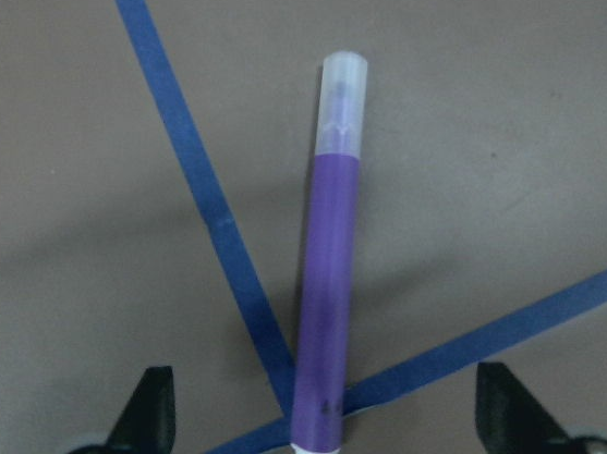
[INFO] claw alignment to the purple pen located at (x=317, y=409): left: 0.1 in, down: 0.3 in
